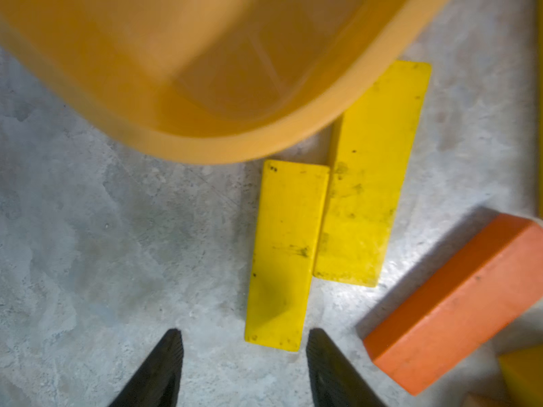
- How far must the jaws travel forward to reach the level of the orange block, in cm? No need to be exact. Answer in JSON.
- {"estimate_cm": 1}
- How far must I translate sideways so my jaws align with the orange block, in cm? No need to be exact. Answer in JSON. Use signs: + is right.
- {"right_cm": 10}
